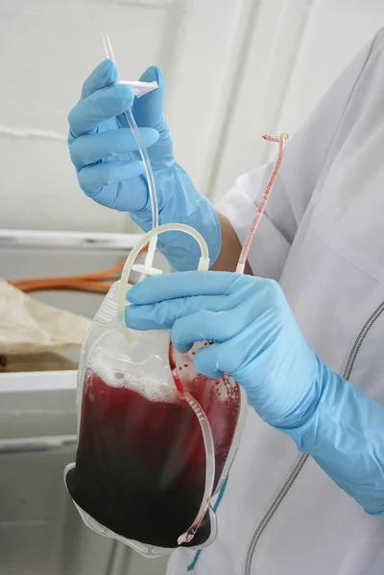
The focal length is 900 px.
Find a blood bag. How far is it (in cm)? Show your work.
Pixel: (151, 436)
Edge pixels: (136, 249), (165, 551)
Apparent span = sqrt((165 - 136)^2 + (551 - 249)^2) = 303 px
True span ≈ 18.5 cm
Distance from the camera = focal length * true span / apparent span = 900 * 18.5 / 303 = 55.0 cm
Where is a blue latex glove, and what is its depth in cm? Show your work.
Pixel: (126, 166)
Edge pixels: (85, 81), (210, 262)
Apparent span = sqrt((210 - 85)^2 + (262 - 81)^2) = 220 px
True span ≈ 15.2 cm
Distance from the camera = focal length * true span / apparent span = 900 * 15.2 / 220 = 62.2 cm
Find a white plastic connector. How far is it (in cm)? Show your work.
Pixel: (139, 86)
Edge pixels: (117, 82), (156, 88)
Apparent span = sqrt((156 - 117)^2 + (88 - 82)^2) = 39 px
True span ≈ 2.6 cm
Distance from the camera = focal length * true span / apparent span = 900 * 2.6 / 39 = 60.0 cm
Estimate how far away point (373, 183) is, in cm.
62.2
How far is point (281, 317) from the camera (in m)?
0.545
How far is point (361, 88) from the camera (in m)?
0.669
